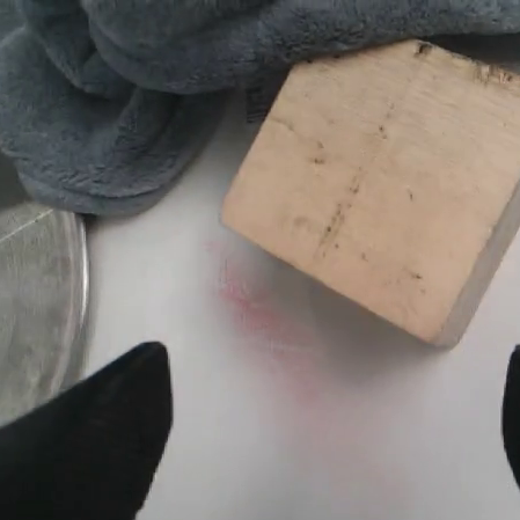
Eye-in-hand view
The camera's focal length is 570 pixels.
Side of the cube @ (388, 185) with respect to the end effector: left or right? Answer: right
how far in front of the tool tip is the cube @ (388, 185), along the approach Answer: about 0.061 meters
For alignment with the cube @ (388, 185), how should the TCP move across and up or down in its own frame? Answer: 0.016 meters to the right; 0.034 meters up
